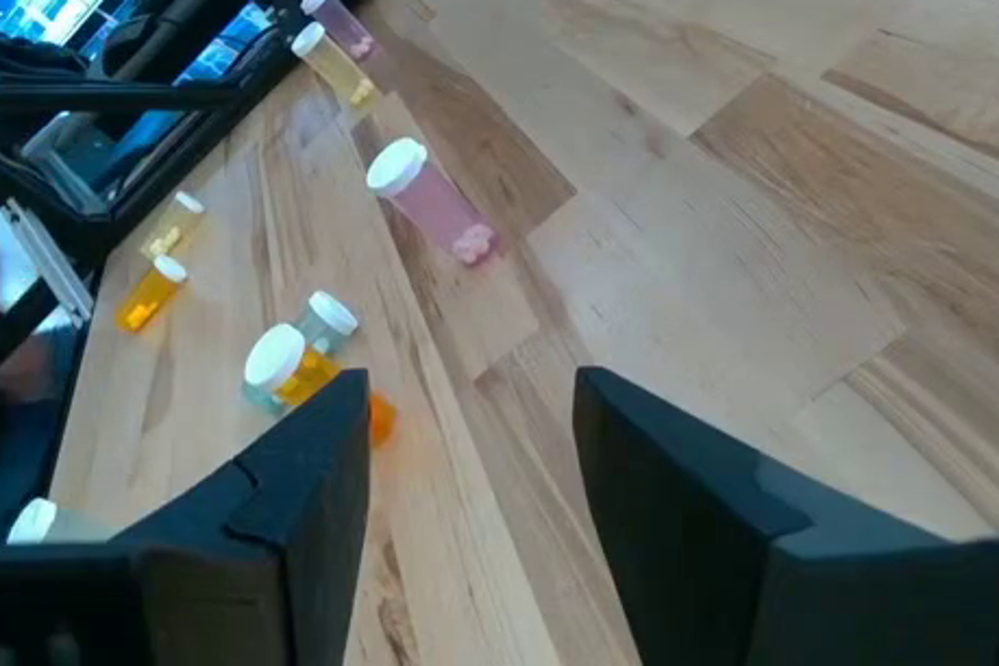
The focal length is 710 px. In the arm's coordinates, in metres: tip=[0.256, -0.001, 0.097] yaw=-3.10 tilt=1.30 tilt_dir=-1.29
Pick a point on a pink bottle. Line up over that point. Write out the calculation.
Pink bottle: pixel (405, 177)
Where the gripper would land: (765, 625)
Offset right in the picture ≈ -0.059 m
Offset up in the picture ≈ 0.170 m
Picture right, in the arm's axes = (cos(yaw), sin(yaw)) = (cos(-3.10), sin(-3.10)) = (-0.999, -0.042)
Picture up, in the arm's axes = (-sin(yaw), cos(yaw)) = (0.042, -0.999)
Move = offset right * picture right + offset up * picture up = -0.059 * (-0.999, -0.042) + 0.170 * (0.042, -0.999) = (0.066, -0.167) m
Target = tip + move = (0.256, -0.001) + (0.066, -0.167) = (0.322, -0.168) m
Length of the move = sqrt(0.066^2 + (-0.167)^2) = 0.180 m
Lined up to begin with (within 0.02 m)? 0.180 >= 0.02, so no
